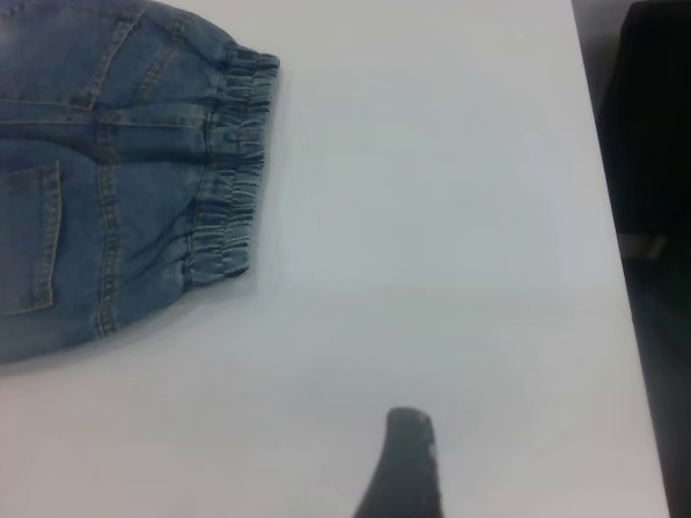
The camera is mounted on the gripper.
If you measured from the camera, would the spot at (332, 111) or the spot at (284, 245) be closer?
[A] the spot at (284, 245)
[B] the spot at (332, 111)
A

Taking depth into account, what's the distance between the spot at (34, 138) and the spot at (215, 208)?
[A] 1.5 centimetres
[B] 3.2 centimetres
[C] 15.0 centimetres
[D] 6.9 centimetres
C

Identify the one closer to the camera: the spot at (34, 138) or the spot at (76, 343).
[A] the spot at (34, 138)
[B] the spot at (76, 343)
B

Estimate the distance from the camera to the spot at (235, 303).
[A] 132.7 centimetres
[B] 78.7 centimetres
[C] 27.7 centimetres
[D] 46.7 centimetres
D

